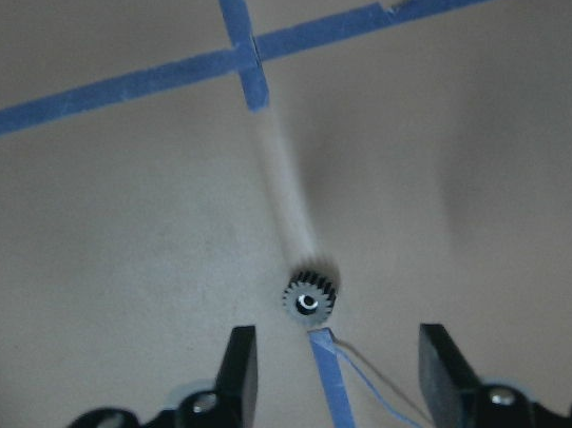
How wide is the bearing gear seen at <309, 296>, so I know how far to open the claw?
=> 2.2 centimetres
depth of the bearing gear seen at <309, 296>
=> 21.7 centimetres
